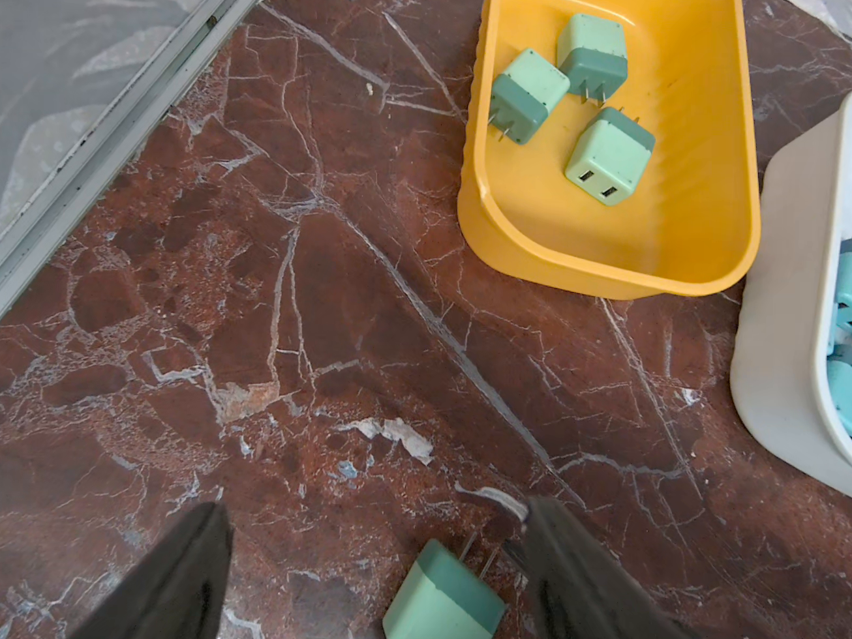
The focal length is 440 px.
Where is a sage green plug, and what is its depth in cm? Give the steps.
Pixel: (610, 156)
Edges: (581, 136), (640, 178)
Size in pixels = sqrt((640 - 581)^2 + (178 - 136)^2) = 72 px
Physical size: about 4.5 cm
Depth = focal length * physical size / size in pixels = 440 * 4.5 / 72 = 27.5 cm
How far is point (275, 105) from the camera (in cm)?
28.9
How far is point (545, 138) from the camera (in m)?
0.308
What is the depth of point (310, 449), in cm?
23.8
